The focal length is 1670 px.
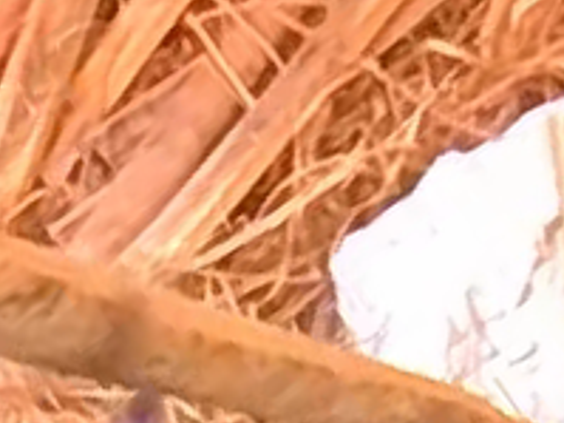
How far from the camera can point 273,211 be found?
0.739m

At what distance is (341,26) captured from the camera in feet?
2.625

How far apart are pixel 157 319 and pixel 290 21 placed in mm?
512

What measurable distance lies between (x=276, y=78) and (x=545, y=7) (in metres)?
0.149

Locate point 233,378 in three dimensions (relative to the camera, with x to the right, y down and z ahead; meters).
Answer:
(-0.010, 0.035, 0.347)

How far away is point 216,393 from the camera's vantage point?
0.349 meters

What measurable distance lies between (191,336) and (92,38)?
1.671 ft

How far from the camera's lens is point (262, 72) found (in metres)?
0.801

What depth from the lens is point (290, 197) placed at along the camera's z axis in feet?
2.432

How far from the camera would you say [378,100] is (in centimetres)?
79.6

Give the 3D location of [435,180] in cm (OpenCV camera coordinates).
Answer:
(6.7, -1.4, 73.9)

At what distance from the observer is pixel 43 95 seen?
789 mm

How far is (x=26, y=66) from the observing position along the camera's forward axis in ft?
2.601

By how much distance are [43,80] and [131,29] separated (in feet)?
0.186

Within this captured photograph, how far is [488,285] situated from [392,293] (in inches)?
1.61

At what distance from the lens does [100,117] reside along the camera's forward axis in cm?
79.5

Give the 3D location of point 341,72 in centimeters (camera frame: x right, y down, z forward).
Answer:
(2.8, -6.5, 78.1)
